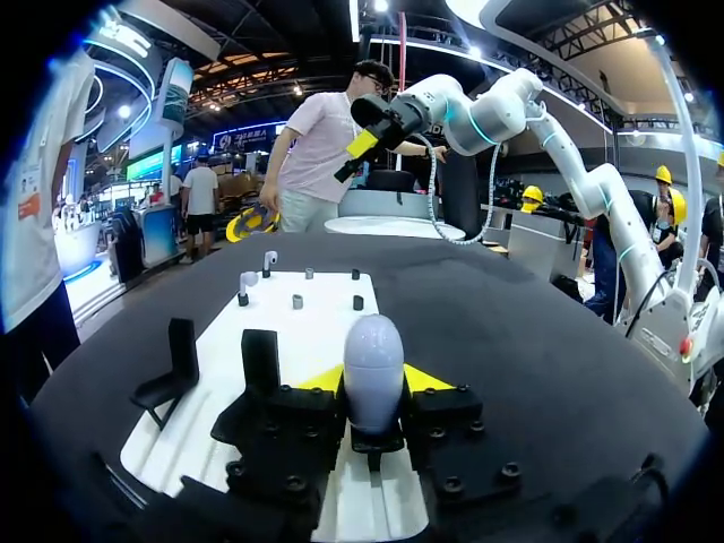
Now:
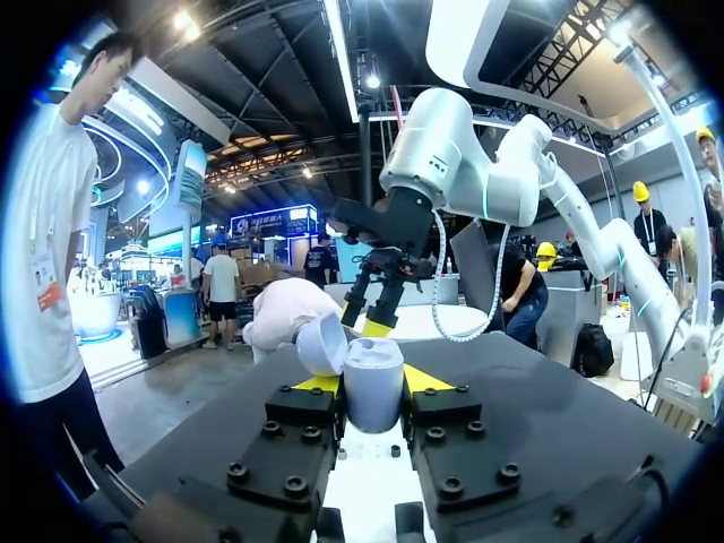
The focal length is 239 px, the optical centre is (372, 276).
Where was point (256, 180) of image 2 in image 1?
[242, 97]
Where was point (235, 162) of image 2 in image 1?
[222, 80]
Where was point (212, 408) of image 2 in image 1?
[173, 279]
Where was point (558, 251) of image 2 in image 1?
[545, 198]
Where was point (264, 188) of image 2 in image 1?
[250, 104]
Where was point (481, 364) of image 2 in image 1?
[456, 258]
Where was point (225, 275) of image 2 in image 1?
[204, 187]
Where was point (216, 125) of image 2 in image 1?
[206, 42]
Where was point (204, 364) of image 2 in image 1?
[180, 280]
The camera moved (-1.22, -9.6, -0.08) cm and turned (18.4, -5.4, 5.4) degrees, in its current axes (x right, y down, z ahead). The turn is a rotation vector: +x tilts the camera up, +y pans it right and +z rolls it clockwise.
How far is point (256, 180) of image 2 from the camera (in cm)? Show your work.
Match in image 1: (242, 97)
Lens distortion: too large to triangulate
Depth ≈ 548.4 cm
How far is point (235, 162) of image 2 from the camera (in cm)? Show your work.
Match in image 1: (222, 80)
Lens distortion: too large to triangulate
Depth ≈ 496.3 cm
